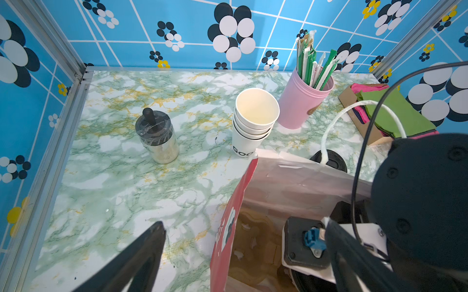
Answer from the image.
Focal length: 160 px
Operator: If this photo were flipped horizontally, left to right, would the lid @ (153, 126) be on the right or left side of the white cup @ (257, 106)?
Robot: right
Operator: If the lid had been mistakenly moved to exactly where the white cup is, which way would it need to go back in the image, right or left?
Robot: left
